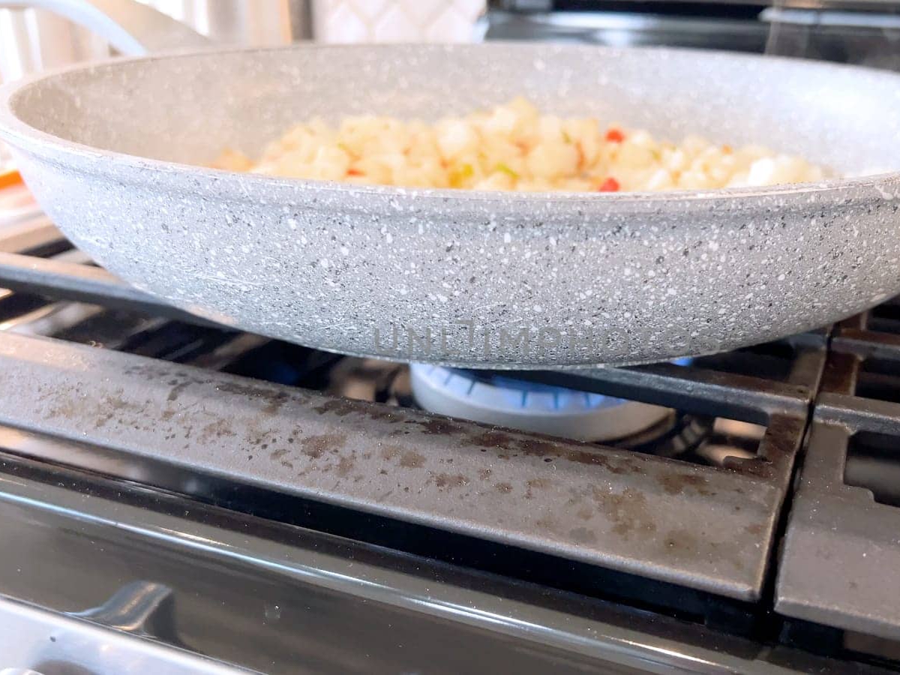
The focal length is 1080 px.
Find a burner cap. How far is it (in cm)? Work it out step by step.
Pixel: (529, 405)
Opposite edges: (412, 385), (666, 417)
Apparent span = √((666 - 412)² + (417 - 385)²) = 256 px
Physical span ≈ 8.6 cm
Depth = focal length × physical span / apparent span = 1080 × 8.6 / 256 = 36.3 cm
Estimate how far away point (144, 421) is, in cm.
31.6
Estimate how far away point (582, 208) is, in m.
0.258
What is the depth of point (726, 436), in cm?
36.4
